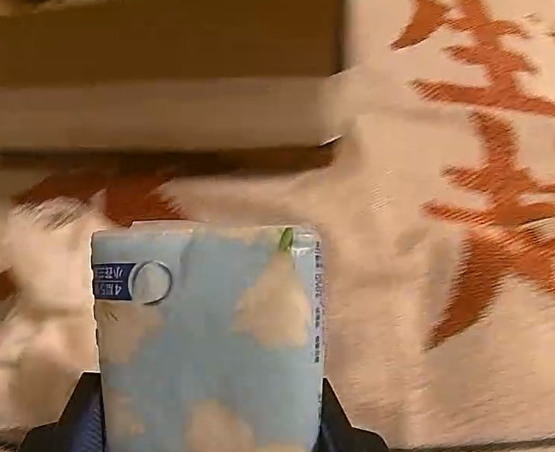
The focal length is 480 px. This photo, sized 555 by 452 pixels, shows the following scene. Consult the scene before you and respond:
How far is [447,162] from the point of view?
0.843ft

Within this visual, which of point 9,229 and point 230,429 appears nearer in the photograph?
point 230,429

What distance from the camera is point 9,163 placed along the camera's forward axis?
0.877 feet

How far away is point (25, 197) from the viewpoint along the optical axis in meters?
0.252

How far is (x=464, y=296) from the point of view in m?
0.193

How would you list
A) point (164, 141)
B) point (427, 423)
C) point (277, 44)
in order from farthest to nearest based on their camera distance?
point (164, 141), point (277, 44), point (427, 423)

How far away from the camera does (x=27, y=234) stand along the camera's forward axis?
186 millimetres

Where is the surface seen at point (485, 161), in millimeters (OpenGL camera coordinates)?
(123, 39, -260)

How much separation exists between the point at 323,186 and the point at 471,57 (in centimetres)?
18.5

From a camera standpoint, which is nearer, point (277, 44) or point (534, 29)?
point (277, 44)

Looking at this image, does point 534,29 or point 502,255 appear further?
point 534,29

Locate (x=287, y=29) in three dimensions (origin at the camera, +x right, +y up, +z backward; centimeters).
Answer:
(0.6, 7.8, -17.9)

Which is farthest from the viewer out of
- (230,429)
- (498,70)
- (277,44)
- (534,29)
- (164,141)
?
(534,29)

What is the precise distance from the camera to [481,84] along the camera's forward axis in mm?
307

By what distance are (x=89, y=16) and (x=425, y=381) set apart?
197 mm

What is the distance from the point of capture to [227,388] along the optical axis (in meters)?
0.094

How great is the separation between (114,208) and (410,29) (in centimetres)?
25.4

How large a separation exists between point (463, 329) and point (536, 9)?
0.355 m

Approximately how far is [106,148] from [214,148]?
0.192 feet

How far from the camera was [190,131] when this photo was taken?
0.225 meters

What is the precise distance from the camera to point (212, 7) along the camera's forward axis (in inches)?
6.73

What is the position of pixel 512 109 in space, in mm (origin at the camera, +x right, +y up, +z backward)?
(166, 82, -297)

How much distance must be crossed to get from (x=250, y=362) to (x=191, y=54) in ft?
0.461
